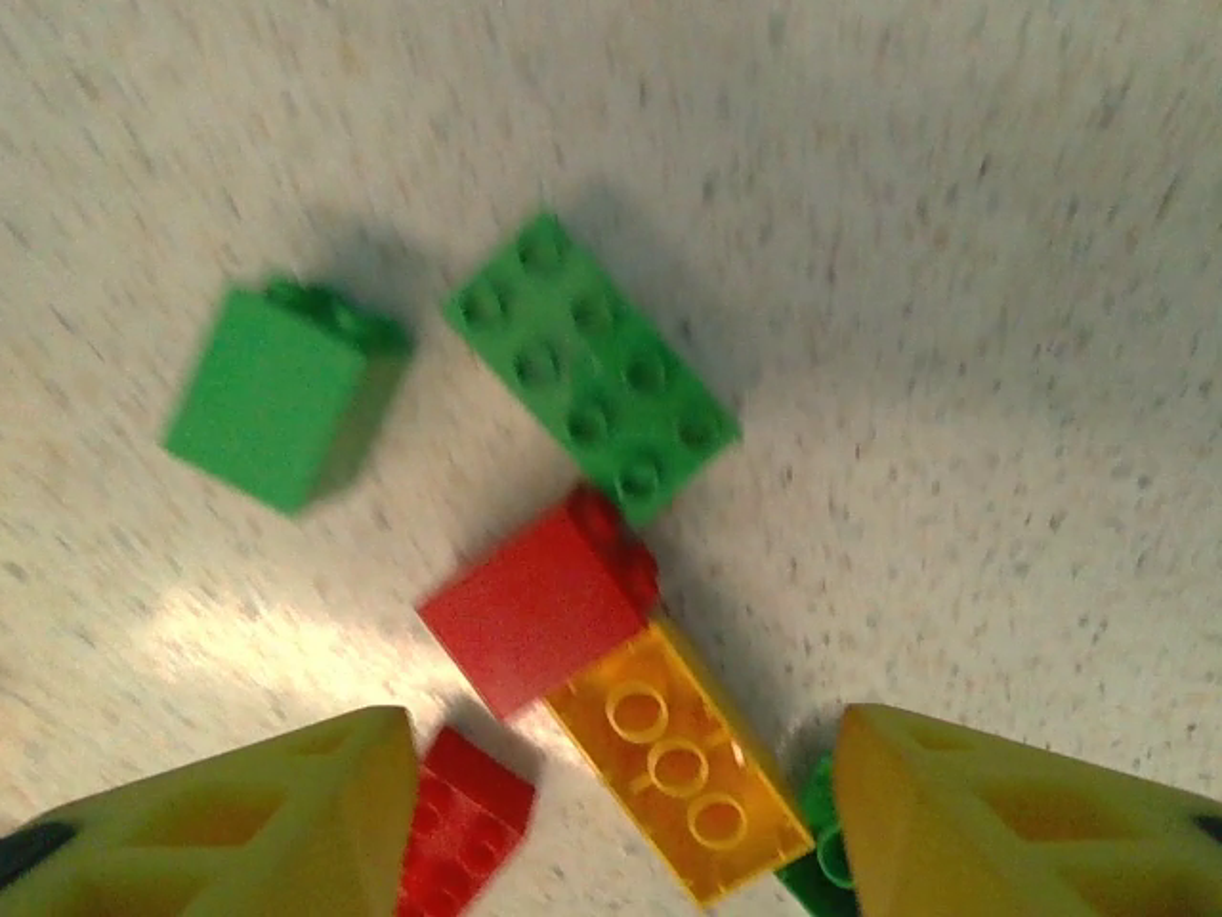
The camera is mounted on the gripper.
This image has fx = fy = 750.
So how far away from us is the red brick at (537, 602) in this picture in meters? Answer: About 0.152 metres.
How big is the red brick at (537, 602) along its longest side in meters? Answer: About 0.046 metres.
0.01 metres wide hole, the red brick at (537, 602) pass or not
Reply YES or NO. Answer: NO.
